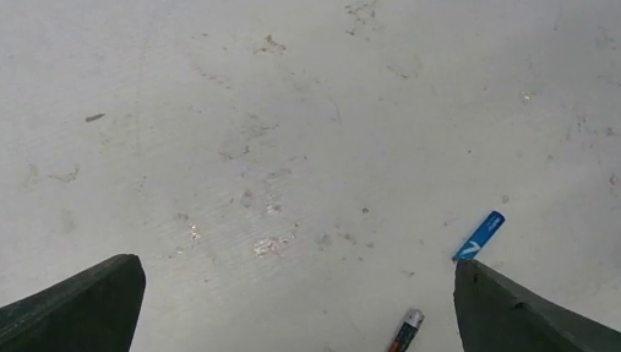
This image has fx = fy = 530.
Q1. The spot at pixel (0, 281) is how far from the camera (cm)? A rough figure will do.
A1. ~32 cm

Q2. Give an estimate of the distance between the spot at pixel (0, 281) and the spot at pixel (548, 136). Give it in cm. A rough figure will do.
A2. ~37 cm

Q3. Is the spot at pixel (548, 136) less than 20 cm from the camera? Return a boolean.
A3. false

